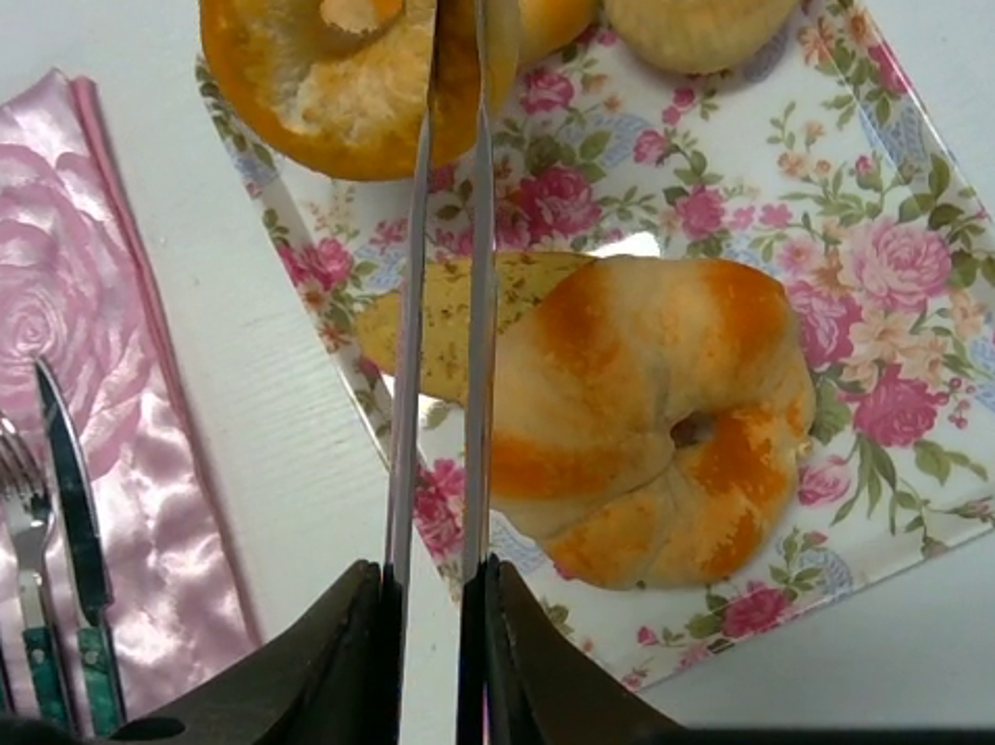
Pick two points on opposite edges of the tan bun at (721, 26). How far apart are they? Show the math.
Actual span ≈ 5.3 cm
Edge pixels: (613, 26), (781, 26)
Span in pixels = 781 - 613 = 168 px
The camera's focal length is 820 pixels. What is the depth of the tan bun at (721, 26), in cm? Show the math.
Depth = focal length × actual span / span in pixels = 820 × 5.3 / 168 = 25.9 cm
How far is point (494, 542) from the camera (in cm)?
30.5
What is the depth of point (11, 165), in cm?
33.9
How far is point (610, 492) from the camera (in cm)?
24.2
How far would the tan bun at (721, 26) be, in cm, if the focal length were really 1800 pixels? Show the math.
Depth = focal length × actual span / span in pixels = 1800 × 5.3 / 168 = 56.8 cm
